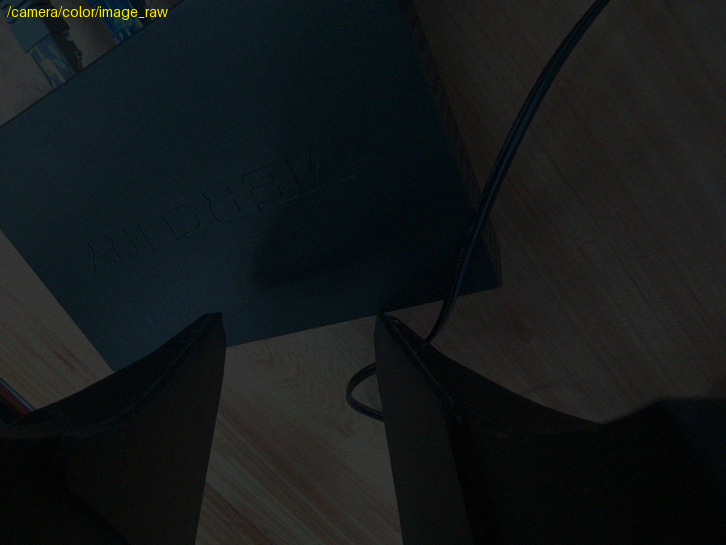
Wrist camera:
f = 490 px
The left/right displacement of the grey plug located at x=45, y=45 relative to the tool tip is 7.3 centimetres left.
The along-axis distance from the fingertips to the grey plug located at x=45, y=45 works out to 5.6 centimetres.
